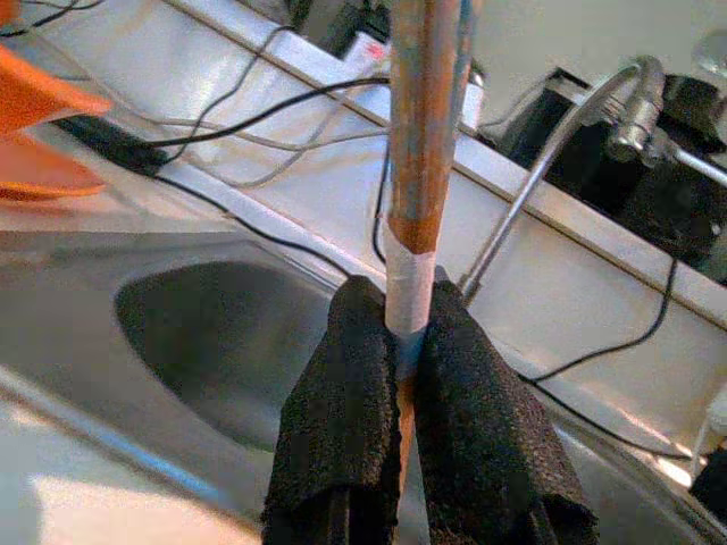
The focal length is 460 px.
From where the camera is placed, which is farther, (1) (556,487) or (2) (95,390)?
(2) (95,390)

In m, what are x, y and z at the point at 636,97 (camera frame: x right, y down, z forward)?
(0.208, -0.131, 0.341)

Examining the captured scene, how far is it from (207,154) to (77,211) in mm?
306

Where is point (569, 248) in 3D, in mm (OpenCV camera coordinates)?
(265, -27, 579)

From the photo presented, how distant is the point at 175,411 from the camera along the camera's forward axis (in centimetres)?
13.9

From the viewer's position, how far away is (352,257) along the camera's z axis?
583 millimetres

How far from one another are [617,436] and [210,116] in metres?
0.659

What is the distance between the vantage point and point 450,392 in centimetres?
6.6

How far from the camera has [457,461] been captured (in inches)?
2.40

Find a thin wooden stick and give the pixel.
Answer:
(418, 169)

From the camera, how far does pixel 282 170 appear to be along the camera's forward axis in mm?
568

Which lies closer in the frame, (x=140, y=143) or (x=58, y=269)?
(x=58, y=269)

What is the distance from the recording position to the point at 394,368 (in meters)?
0.077

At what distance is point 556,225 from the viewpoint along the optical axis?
0.563 m

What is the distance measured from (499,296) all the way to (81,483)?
544 mm

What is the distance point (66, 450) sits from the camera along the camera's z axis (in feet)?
0.344

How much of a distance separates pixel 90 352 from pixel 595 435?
0.545 metres

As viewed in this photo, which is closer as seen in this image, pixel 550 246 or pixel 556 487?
pixel 556 487
